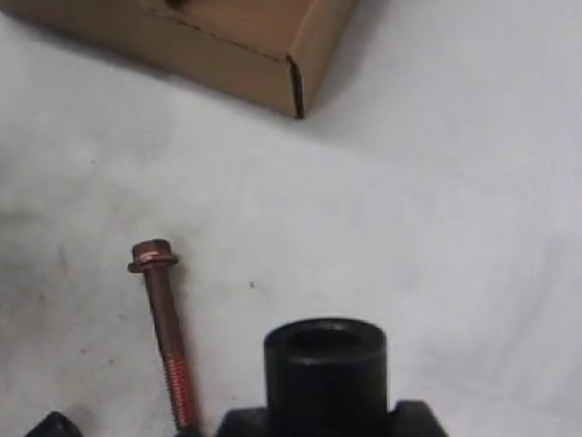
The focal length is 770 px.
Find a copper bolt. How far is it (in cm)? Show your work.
Position in the image: (153, 258)
Opposite edges: (149, 240), (173, 416)
Size in the image = √((173 - 149)² + (416 - 240)²) = 178 px
Real size ≈ 7.0 cm
Distance = focal length · real size / size in the image = 770 · 7.0 / 178 = 30.3 cm
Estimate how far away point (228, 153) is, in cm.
33.3
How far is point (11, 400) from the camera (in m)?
0.307
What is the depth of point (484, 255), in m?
0.318
